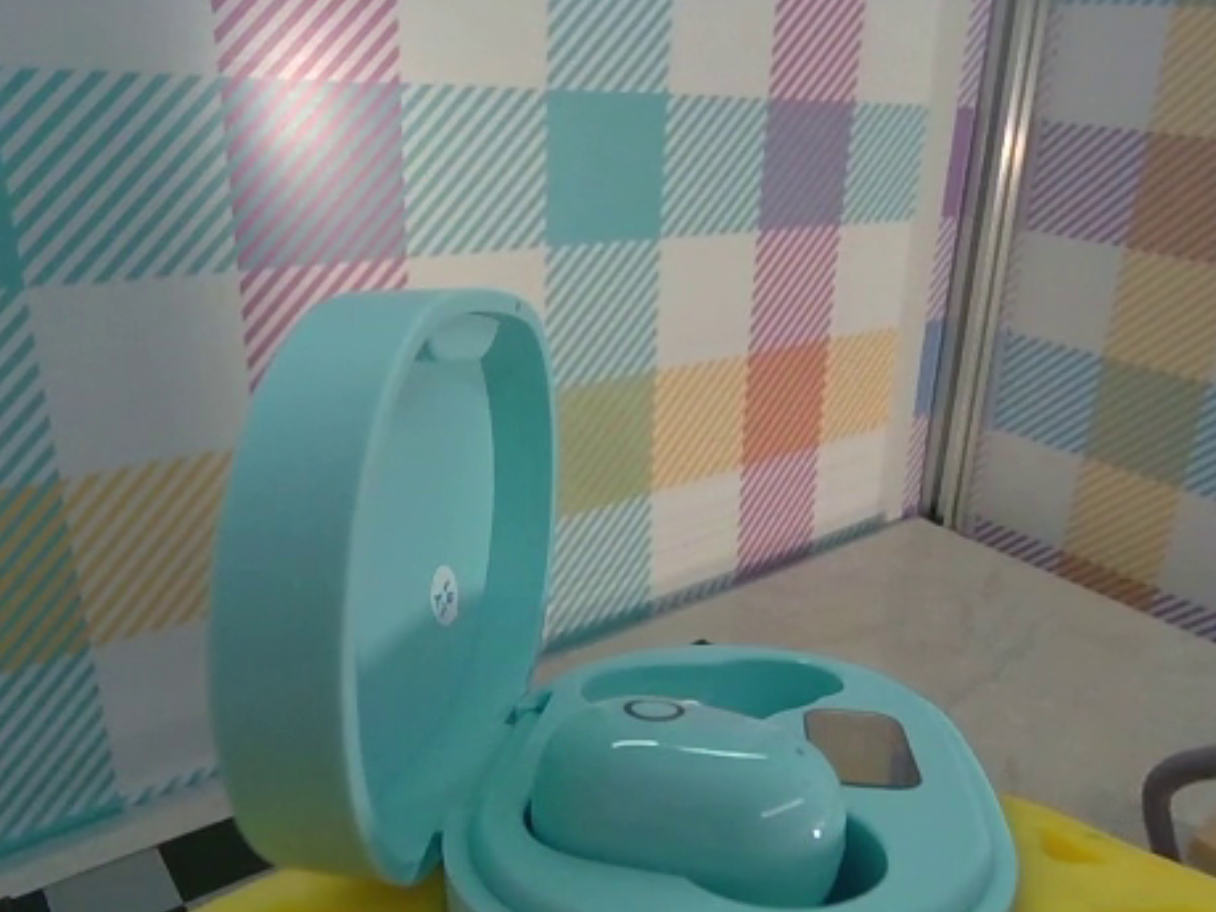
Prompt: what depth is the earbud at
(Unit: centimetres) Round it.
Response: 6 centimeters

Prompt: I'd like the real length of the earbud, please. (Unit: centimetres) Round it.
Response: 2 centimeters

